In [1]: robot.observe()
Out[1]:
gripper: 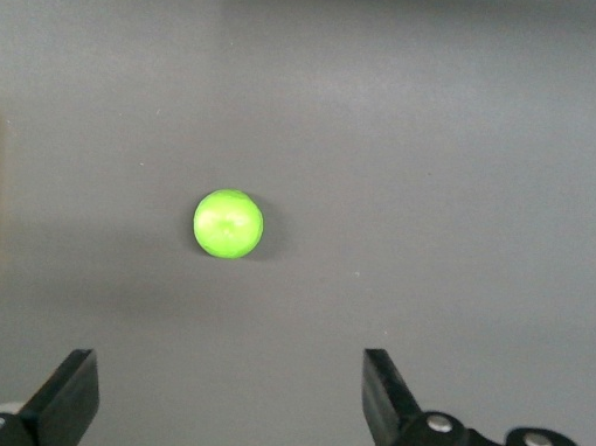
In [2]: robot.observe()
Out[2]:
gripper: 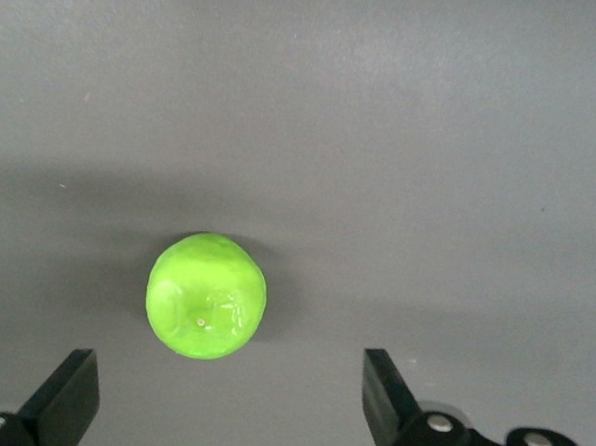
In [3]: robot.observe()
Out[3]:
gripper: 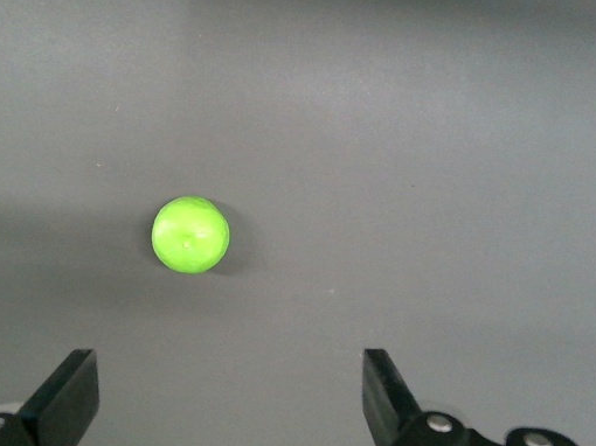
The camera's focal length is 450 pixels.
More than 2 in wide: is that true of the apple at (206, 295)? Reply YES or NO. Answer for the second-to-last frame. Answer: YES.
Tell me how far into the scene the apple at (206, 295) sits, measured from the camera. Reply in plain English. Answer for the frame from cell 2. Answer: Depth: 9.9 in.
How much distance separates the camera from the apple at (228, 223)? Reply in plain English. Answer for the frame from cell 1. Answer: 18.5 in, roughly.
